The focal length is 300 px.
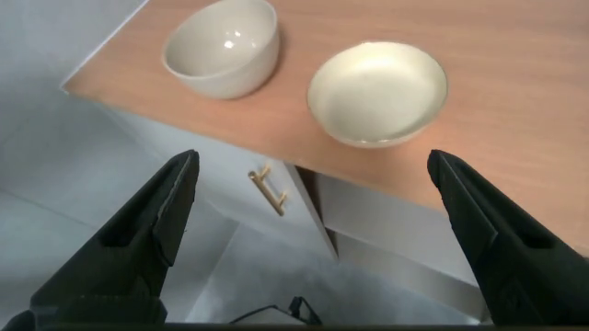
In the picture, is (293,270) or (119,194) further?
(293,270)

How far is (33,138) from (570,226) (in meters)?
0.649

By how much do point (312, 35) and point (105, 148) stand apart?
1.594 feet

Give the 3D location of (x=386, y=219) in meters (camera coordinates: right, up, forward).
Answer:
(0.174, -0.101, 0.556)

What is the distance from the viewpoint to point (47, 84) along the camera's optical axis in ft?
1.486

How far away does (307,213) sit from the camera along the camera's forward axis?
1.731ft

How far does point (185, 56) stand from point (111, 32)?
25.0 cm

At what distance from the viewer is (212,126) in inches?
12.82

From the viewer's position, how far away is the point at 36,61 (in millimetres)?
434

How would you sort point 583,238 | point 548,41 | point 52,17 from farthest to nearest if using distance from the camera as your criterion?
1. point 52,17
2. point 548,41
3. point 583,238

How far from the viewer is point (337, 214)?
589mm

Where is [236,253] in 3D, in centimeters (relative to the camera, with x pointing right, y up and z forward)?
(-20.3, -32.3, 109.3)

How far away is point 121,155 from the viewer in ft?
2.104

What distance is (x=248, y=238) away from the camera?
1.107 meters

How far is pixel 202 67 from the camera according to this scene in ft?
1.238

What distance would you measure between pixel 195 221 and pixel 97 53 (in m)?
0.582

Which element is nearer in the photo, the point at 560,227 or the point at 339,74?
the point at 560,227

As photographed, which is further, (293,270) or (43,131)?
(293,270)

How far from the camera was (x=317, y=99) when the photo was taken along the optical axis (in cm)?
30.5

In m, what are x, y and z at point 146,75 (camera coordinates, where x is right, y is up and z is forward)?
(-0.198, 0.121, 0.406)

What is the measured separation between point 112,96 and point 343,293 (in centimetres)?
84.0

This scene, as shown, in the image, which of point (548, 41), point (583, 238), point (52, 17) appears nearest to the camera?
point (583, 238)

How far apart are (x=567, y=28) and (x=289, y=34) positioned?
28.4 cm
